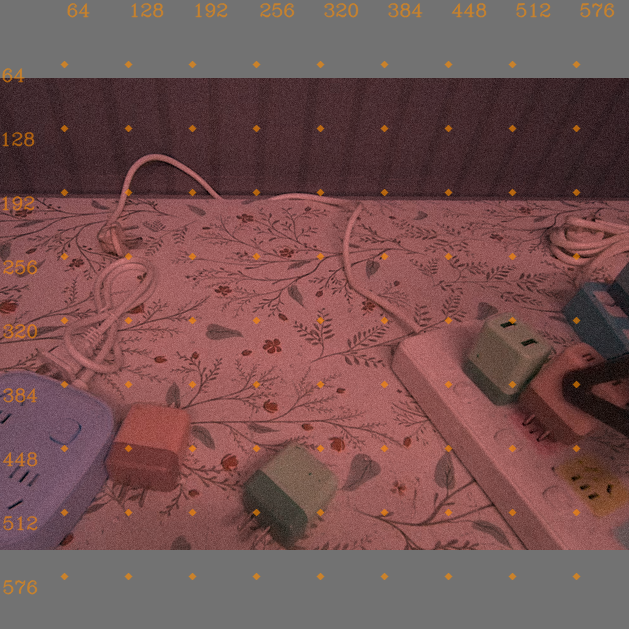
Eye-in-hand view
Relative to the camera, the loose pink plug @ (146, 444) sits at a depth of 0.250 meters.
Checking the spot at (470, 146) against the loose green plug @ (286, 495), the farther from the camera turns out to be the spot at (470, 146).
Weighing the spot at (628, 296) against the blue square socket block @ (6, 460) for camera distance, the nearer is the blue square socket block @ (6, 460).
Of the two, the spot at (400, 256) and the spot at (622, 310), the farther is the spot at (400, 256).
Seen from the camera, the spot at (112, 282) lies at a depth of 0.391 meters.
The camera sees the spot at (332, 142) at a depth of 0.568 meters.
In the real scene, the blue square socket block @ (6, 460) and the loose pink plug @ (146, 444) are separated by 0.077 meters, point to point.
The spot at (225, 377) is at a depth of 0.331 meters.
